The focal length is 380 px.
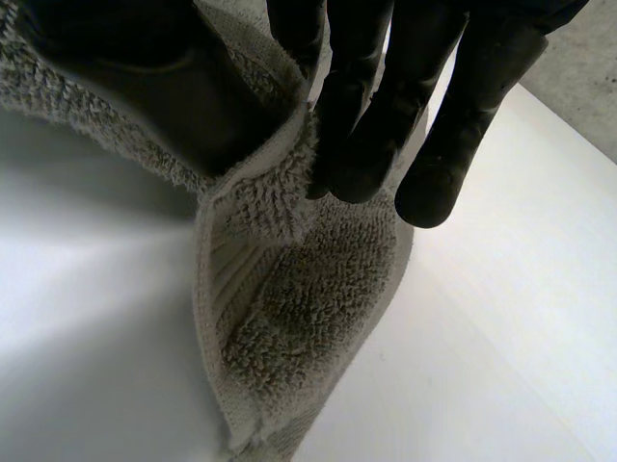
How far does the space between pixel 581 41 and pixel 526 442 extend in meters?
0.615

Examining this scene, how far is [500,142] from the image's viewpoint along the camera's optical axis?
427 mm

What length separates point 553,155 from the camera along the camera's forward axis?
482mm

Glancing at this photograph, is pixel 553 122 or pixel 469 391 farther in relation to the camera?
pixel 553 122

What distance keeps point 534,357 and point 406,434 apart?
0.102 meters

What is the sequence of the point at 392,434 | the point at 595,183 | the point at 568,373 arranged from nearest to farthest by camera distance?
the point at 392,434, the point at 568,373, the point at 595,183

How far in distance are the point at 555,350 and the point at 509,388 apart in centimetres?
5.2

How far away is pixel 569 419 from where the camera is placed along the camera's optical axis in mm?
191

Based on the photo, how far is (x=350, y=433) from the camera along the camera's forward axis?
0.465 feet

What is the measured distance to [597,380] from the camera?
21.5cm

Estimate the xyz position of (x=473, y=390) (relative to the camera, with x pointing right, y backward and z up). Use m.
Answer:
(0.079, -0.177, -0.077)

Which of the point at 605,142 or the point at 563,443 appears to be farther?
the point at 605,142

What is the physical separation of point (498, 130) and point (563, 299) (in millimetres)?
269

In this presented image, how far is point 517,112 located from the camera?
0.533 m

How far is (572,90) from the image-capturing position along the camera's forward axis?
57.9cm

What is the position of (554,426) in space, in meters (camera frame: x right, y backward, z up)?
(0.123, -0.185, -0.098)

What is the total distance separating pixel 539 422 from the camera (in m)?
0.183

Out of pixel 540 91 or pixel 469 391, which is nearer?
pixel 469 391

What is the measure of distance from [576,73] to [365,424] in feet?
2.141

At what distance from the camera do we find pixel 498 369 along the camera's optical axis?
0.625 feet

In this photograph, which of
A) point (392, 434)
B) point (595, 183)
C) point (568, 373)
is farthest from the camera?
point (595, 183)

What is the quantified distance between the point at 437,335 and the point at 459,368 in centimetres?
1.8

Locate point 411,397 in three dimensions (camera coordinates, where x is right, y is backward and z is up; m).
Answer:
(0.045, -0.161, -0.072)
